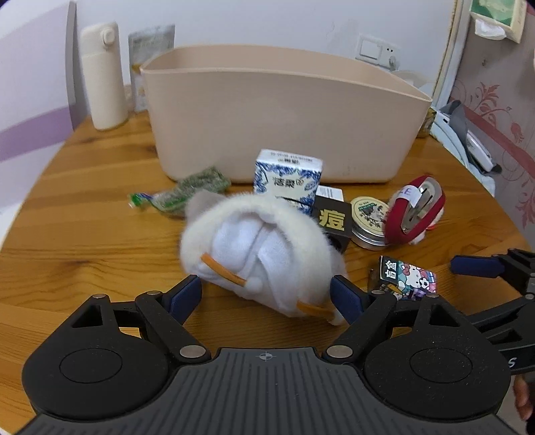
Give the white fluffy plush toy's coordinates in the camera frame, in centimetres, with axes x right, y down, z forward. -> (-0.5, 1.6, 14.5)
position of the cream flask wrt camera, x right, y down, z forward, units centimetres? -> (-24.8, -21.4, 27.0)
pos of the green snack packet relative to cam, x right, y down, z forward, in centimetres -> (-6.7, -2.0, 18.9)
